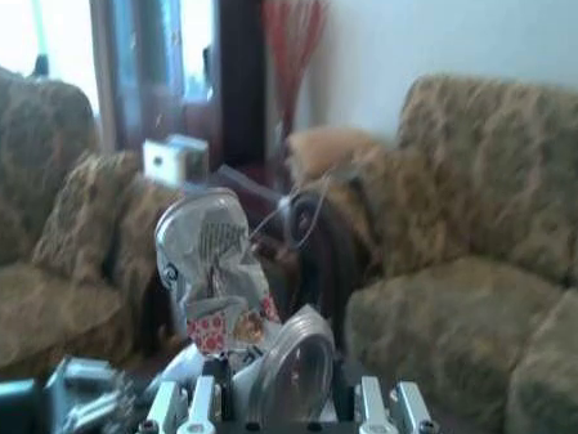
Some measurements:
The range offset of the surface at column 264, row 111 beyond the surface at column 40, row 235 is 1.3 m.
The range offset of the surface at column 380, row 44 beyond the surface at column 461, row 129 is 0.5 m.
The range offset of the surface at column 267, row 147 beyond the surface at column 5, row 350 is 1.9 m.
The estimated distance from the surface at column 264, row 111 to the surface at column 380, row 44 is 0.9 m.
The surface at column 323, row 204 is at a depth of 1.6 m.
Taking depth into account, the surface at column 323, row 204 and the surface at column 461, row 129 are 0.7 m apart.
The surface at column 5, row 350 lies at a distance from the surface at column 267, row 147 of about 2.1 m.
